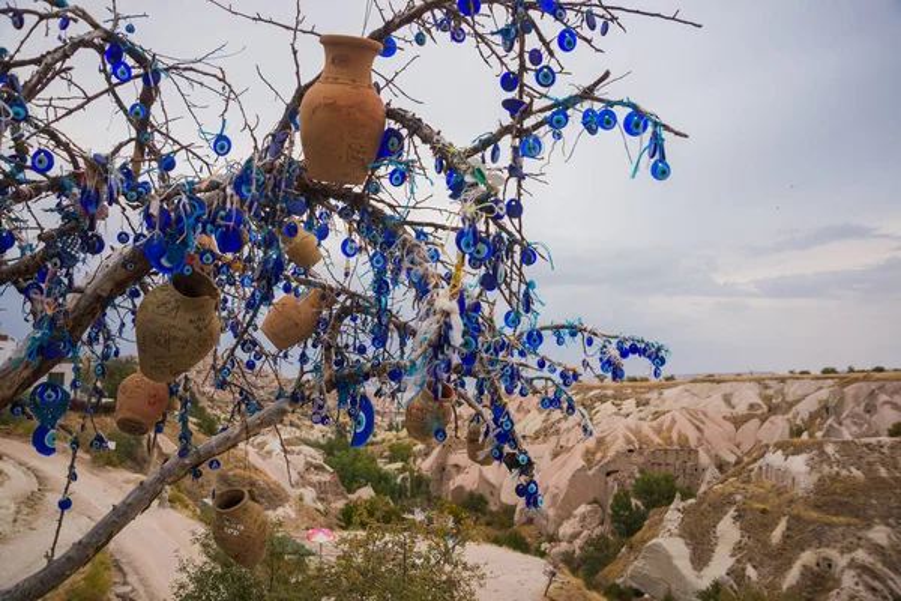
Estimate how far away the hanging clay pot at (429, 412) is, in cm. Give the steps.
Opposite edges: (427, 384), (427, 442)
Physical size: about 31.7 cm
Size in the image = 442 - 384 = 58 px
Focal length: about 600 px
Depth = focal length * physical size / size in the image = 600 * 31.7 / 58 = 327.9 cm
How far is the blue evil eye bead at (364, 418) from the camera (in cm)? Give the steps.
Opposite edges: (368, 396), (359, 448)
Physical size: about 21.4 cm
Size in the image = sqrt((368 - 359)^2 + (448 - 396)^2) = 53 px
Depth = focal length * physical size / size in the image = 600 * 21.4 / 53 = 242.3 cm
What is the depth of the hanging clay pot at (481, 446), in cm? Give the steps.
Opposite edges: (475, 422), (481, 465)
Physical size: about 29.7 cm
Size in the image = sqrt((481 - 475)^2 + (465 - 422)^2) = 43 px
Depth = focal length * physical size / size in the image = 600 * 29.7 / 43 = 414.4 cm
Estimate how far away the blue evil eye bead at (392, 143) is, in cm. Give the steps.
Opposite edges: (389, 127), (389, 158)
Physical size: about 11.7 cm
Size in the image = 158 - 127 = 31 px
Depth = focal length * physical size / size in the image = 600 * 11.7 / 31 = 226.5 cm
